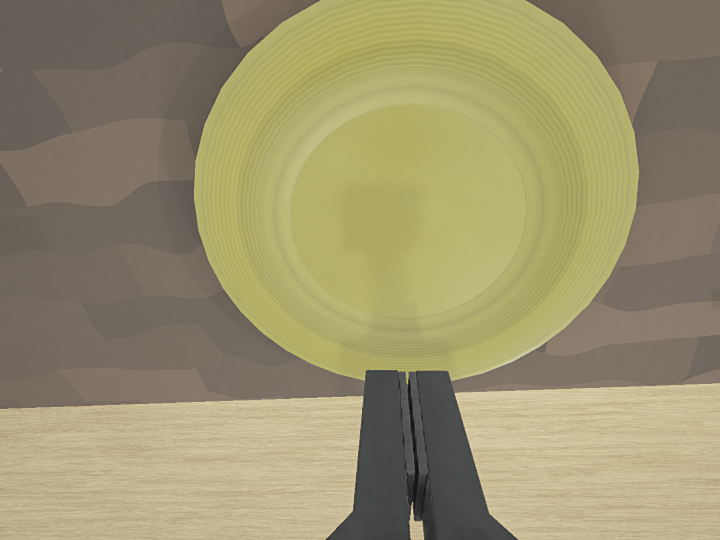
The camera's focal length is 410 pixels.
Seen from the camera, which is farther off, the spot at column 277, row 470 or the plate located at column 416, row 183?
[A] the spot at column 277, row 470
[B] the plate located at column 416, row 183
[A]
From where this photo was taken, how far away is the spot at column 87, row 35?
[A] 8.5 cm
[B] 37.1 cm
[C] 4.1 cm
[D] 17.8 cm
[D]
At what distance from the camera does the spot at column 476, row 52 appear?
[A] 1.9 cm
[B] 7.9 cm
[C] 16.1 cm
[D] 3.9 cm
[C]
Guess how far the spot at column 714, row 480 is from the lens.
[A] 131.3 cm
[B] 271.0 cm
[A]
